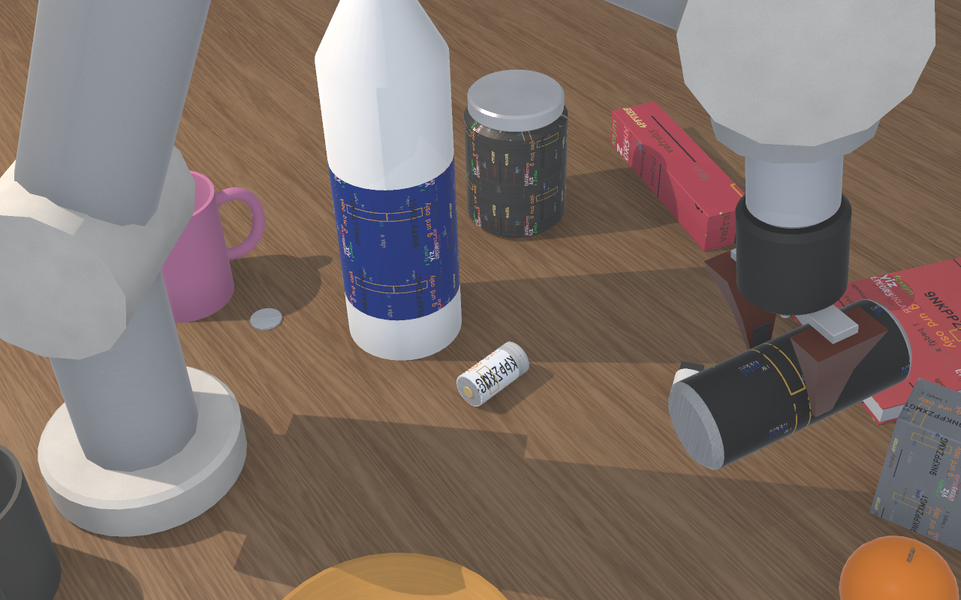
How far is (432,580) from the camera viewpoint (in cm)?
69.5

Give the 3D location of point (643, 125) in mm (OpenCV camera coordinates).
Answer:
(148, -159, 1052)

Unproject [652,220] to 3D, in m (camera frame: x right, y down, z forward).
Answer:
(0.148, -0.069, 1.000)

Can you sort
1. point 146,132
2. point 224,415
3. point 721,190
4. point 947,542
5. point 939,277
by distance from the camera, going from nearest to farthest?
point 146,132
point 947,542
point 224,415
point 939,277
point 721,190

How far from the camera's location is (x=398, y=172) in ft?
2.51

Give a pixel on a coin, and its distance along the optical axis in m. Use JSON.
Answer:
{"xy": [266, 319], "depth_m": 0.909}

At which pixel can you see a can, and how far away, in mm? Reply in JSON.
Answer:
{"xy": [774, 393], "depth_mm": 630}

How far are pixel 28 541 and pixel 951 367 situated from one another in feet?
2.06

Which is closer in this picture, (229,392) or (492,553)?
(492,553)

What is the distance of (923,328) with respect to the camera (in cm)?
86.0

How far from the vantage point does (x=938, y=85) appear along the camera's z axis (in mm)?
1166

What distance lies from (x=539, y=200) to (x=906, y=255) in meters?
0.31

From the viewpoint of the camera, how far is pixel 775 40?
47.1 cm

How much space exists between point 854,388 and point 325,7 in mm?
882

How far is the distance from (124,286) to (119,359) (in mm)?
82

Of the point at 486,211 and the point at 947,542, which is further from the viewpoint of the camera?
the point at 486,211

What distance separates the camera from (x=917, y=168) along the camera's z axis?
1.05 meters

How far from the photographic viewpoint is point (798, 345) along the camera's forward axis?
0.59m

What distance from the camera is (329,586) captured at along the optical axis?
27.18 inches
